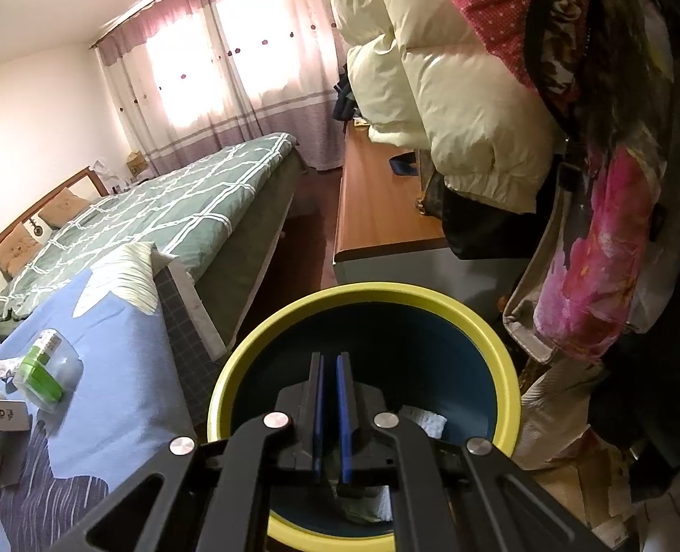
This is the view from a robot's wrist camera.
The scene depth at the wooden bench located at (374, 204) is 71.4 cm.
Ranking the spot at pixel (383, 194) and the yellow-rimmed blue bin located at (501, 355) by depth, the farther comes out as the spot at pixel (383, 194).
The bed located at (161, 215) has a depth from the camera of 113.1 cm.
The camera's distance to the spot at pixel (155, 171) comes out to 280.3 cm.
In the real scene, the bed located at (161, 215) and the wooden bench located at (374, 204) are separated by 97.2 cm, point to point.
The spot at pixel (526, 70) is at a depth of 10.8 cm.
